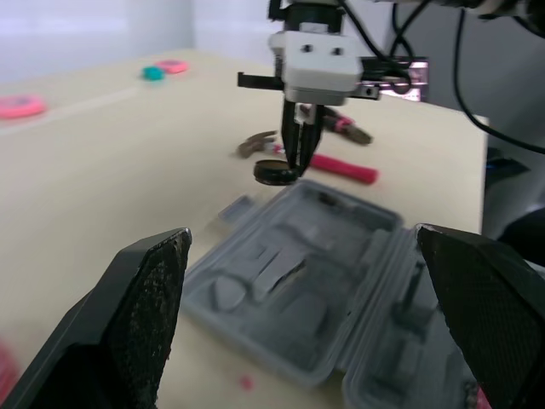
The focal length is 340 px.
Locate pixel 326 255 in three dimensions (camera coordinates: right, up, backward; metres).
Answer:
(0.042, -0.041, -0.282)

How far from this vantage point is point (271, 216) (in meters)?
0.313

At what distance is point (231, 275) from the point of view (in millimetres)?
249

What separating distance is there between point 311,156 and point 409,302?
0.141 m

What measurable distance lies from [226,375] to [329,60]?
0.194 meters

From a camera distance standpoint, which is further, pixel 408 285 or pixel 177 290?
pixel 408 285

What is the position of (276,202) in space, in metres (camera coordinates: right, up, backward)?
(0.000, 0.004, -0.328)

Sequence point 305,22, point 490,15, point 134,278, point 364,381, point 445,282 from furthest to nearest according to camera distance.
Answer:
1. point 490,15
2. point 305,22
3. point 364,381
4. point 445,282
5. point 134,278

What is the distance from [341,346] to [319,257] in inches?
3.41

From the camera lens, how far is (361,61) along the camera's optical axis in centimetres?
21.1

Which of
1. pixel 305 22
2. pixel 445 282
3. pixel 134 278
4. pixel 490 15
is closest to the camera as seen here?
pixel 134 278

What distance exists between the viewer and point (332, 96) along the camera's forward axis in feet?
0.660

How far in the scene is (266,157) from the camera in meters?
0.428

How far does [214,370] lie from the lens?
0.201m

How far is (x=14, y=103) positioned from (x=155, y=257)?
577 millimetres

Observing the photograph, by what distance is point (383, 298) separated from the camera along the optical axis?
0.237m

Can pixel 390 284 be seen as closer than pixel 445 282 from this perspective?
No

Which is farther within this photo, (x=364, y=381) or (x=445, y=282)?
(x=364, y=381)

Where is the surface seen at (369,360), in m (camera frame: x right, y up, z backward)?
(0.055, -0.091, -0.198)

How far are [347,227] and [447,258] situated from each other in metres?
0.231

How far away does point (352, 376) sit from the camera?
18.5 cm

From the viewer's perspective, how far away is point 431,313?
0.236m
